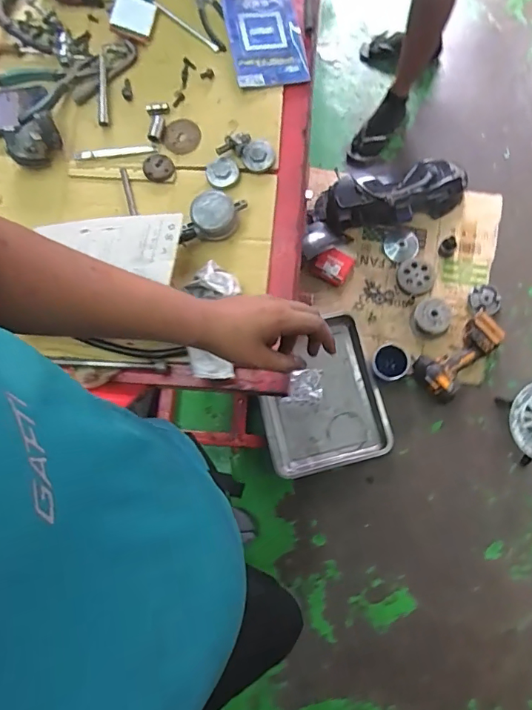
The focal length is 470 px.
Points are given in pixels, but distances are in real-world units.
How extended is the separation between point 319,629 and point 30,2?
4.980 feet

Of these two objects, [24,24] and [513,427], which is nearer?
[24,24]

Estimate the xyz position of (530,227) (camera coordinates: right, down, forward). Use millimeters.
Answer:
(894, -424, 1518)

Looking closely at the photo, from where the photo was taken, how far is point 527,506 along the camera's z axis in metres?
1.240

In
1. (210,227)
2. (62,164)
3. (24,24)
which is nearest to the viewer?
(210,227)

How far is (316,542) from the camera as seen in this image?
4.234ft

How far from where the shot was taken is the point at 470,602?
1180 mm

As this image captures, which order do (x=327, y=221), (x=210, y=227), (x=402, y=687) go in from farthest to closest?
(x=327, y=221)
(x=402, y=687)
(x=210, y=227)

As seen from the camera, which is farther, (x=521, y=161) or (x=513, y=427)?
(x=521, y=161)

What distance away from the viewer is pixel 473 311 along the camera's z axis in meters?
1.378

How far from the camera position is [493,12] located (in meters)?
1.748

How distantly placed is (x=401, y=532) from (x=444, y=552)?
0.134 m

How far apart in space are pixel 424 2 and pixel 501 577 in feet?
5.282

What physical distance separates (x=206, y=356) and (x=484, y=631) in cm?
108.9

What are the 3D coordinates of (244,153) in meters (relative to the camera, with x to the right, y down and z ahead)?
(-0.029, -0.333, 0.826)

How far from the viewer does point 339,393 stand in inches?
54.35

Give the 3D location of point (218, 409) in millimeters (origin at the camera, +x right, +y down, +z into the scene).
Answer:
(-132, 169, 1418)

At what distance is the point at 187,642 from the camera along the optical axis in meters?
0.292

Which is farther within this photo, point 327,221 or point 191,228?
point 327,221

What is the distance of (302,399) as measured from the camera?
1.368 meters

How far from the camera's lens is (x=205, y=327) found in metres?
0.487

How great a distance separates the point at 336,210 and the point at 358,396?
23.21 inches

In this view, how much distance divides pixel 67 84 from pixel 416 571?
4.469 ft
